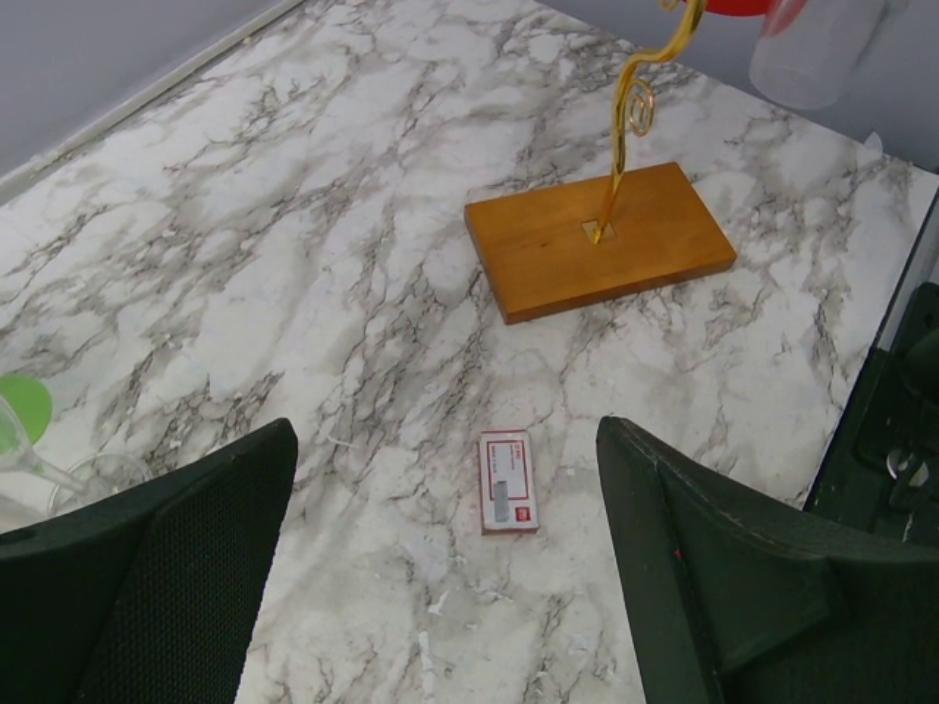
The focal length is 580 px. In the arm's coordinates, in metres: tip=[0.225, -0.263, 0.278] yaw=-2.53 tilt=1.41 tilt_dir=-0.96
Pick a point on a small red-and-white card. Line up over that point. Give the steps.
Small red-and-white card: at (506, 477)
Spot straight below the gripper: (453, 594)
Gap right in the image ~ 0.037 m
Gap up in the image ~ 0.073 m
Image right, in the arm's axes = (cos(yaw), sin(yaw)) = (cos(-2.53), sin(-2.53)) = (-0.819, -0.574)
Image up, in the arm's axes = (-sin(yaw), cos(yaw)) = (0.574, -0.819)
Move = gap right * image right + gap up * image up = 0.037 * (-0.819, -0.574) + 0.073 * (0.574, -0.819) = (0.012, -0.081) m
New position = tip + move = (0.225, -0.263) + (0.012, -0.081) = (0.237, -0.344) m
Length of the move = sqrt(0.012**2 + (-0.081)**2) = 0.082 m
Lined up to begin with (within 0.02 m)? 0.082 >= 0.02, so no
